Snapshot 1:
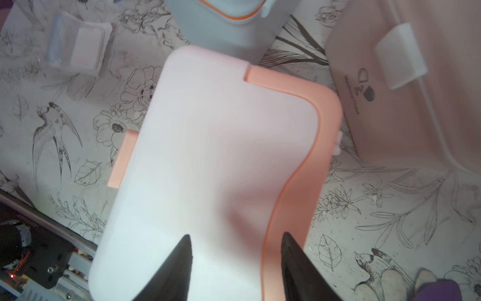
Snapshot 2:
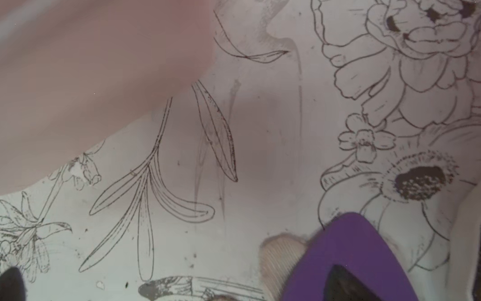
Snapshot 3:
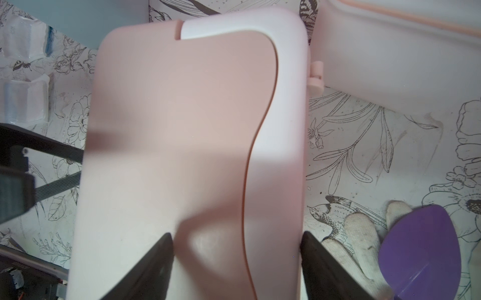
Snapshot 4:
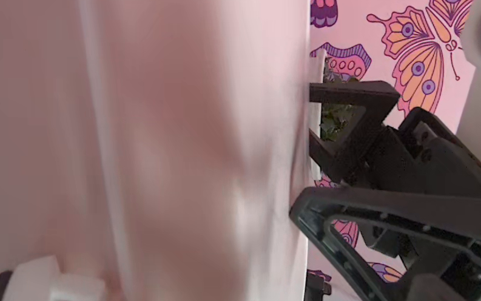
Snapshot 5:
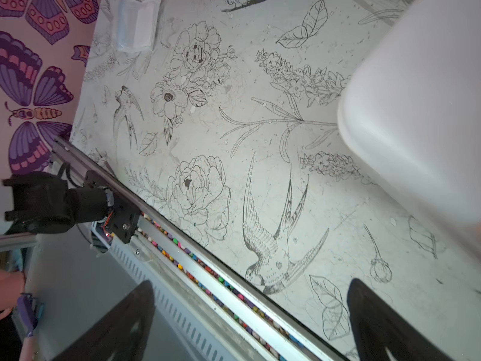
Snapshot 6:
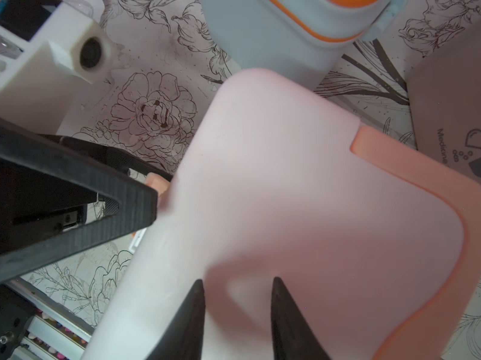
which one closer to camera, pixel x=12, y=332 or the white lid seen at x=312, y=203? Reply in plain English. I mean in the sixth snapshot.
Closer: the white lid seen at x=312, y=203

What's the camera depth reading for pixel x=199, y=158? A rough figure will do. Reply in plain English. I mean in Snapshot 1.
Roughly 133 millimeters from the viewpoint.

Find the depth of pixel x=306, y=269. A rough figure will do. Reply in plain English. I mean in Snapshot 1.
Its depth is about 68 millimeters.

